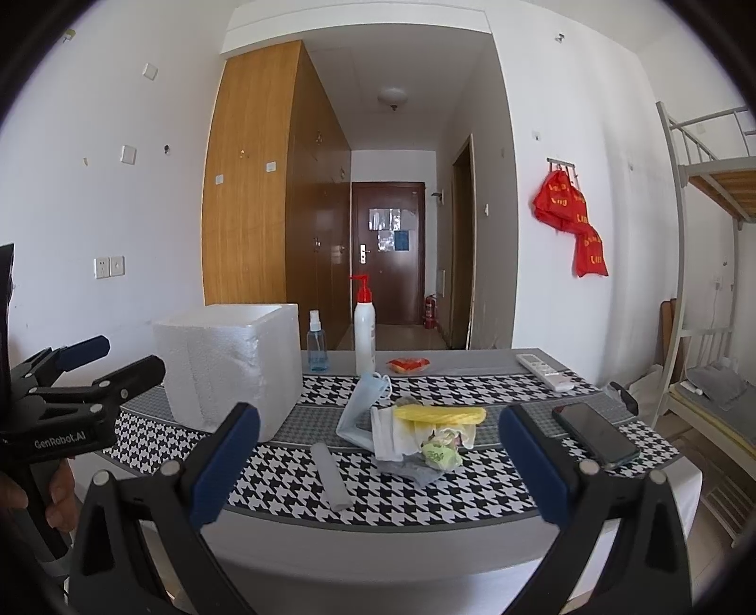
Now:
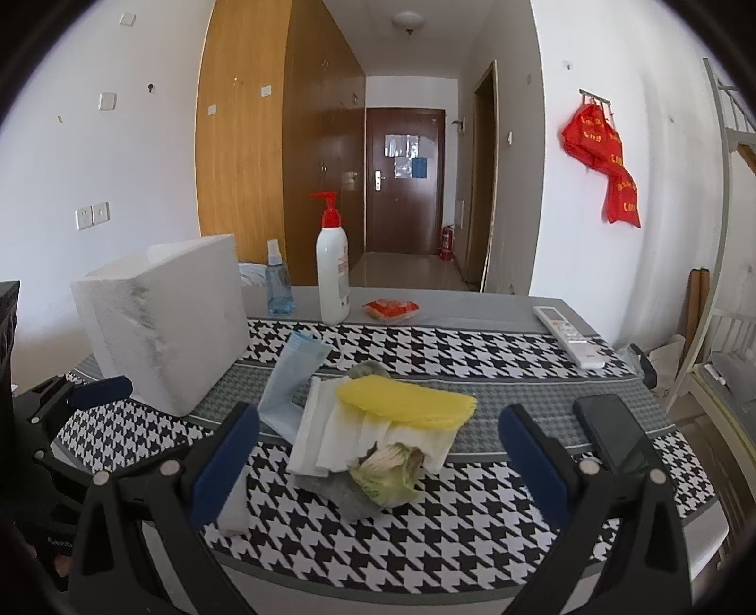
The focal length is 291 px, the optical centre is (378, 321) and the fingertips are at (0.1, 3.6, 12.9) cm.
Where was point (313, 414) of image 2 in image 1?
[381, 427]
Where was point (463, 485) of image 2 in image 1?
[487, 461]
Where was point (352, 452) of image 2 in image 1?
[414, 444]
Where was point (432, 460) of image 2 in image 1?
[467, 442]
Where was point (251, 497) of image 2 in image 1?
[346, 485]
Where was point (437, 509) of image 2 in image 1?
[474, 474]
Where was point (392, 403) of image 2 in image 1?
[433, 414]
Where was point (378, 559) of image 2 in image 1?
[446, 505]
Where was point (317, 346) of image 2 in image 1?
[381, 381]
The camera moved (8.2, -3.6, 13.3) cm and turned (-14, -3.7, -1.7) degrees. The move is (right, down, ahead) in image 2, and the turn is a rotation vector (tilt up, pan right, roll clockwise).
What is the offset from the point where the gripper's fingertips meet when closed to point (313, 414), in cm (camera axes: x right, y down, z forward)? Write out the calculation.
In image 1: (381, 427)
Lens distortion: small
Corrected for the turn = (381, 427) rotated by (14, 3.7, 1.7) degrees = (397, 352)
Disparity in x = 397 - 313 = 84 px
Pixels from centre = 397 - 378 = 19 px
Depth = (focal length * move right - pixels from centre * move ahead) / disparity = (291 * 8.2 - 19 * 13.3) / 84 = (2386.2 - 252.7) / 84 = 2133.5 / 84 = 25.4 cm
Right of the camera ≈ -6.0 cm
Down from the camera ≈ 8.5 cm
From the fingertips = (right, down, depth) - fingertips = (-6.0, 8.5, 25.4) - (0.1, 3.6, 12.9) = (-6.1, 4.9, 12.5) cm
Between the fingers? no
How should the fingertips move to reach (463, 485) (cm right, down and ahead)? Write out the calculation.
In image 1: (487, 461)
Lens distortion: noticeable, but triangulation still works here
Corrected for the turn = (487, 461) rotated by (14, 3.7, 1.7) degrees = (496, 387)
Disparity in y = 387 - 485 = -98 px
Pixels from centre = 387 - 321 = 66 px
Depth = (focal length * move down - pixels from centre * move ahead) / disparity = (291 * (-3.6) - 66 * 13.3) / (-98) = (-1047.6 - 877.8) / (-98) = -1925.4 / (-98) = 19.6 cm
Right of the camera ≈ 6.8 cm
Down from the camera ≈ 12.9 cm
From the fingertips = (right, down, depth) - fingertips = (6.8, 12.9, 19.6) - (0.1, 3.6, 12.9) = (6.7, 9.3, 6.7) cm
Between the fingers? no
